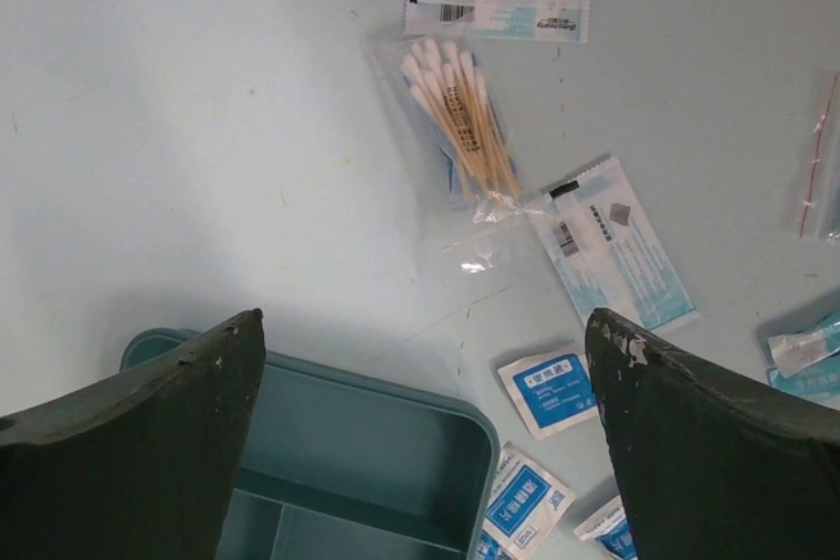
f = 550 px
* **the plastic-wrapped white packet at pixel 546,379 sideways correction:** right by 2.7 in
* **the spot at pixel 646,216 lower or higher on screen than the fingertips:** higher
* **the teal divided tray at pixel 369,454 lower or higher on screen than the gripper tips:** lower
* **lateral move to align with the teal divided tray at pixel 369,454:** left by 1.3 in
